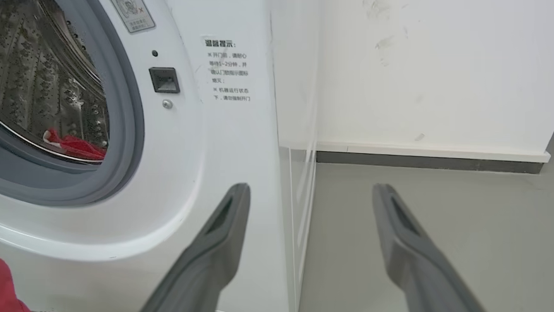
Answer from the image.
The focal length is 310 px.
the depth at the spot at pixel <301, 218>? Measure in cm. 53.9 cm
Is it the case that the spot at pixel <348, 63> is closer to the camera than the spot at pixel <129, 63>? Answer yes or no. no
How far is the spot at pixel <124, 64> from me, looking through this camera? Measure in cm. 28.6 cm
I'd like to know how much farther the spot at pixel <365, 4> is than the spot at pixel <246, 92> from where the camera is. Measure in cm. 47.7 cm
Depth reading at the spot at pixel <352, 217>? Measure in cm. 78.6 cm
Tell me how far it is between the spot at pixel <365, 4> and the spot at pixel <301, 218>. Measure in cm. 52.8 cm
